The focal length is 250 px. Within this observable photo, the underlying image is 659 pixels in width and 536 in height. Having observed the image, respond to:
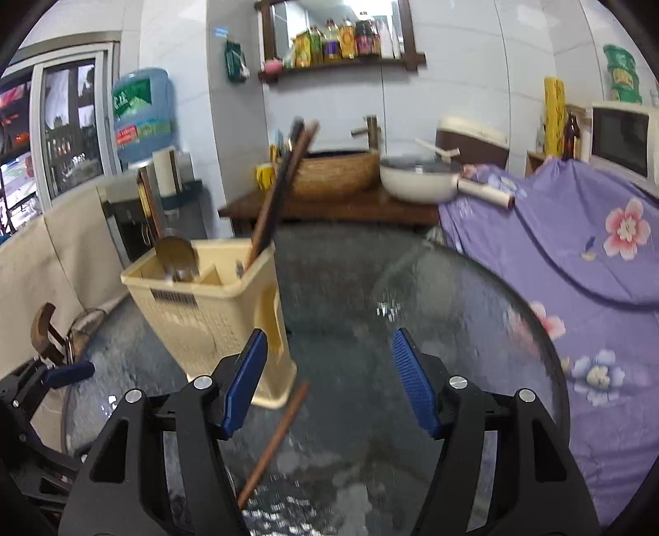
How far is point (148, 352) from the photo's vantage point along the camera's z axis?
0.983 feet

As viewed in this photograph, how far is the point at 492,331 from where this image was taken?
0.960ft

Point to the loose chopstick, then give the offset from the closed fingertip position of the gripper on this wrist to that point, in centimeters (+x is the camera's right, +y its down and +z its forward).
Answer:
(275,439), offset (-5.3, 13.0, 7.0)

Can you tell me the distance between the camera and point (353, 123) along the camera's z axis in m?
1.030

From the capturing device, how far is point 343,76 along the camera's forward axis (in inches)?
36.16

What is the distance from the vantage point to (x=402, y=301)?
0.373 m

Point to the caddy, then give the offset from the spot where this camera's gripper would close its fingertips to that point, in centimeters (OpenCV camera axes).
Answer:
(206, 305), offset (-8.7, -0.9, 3.2)

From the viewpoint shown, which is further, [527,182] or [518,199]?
[527,182]

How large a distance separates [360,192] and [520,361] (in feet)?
2.491

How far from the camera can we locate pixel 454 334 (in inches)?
11.86

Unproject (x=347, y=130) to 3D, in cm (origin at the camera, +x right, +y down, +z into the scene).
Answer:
(8.5, -62.9, 105.7)

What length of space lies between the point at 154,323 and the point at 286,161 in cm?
19.5

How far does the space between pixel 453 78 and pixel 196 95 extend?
3.546 feet

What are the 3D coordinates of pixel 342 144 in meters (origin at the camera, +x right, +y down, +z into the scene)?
(0.061, -0.572, 1.097)

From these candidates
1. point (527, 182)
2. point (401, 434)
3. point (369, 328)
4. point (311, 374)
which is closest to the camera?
point (401, 434)

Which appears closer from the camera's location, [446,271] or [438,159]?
[446,271]

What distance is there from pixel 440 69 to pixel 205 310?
1222 mm

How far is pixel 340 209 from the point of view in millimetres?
772

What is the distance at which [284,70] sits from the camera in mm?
892
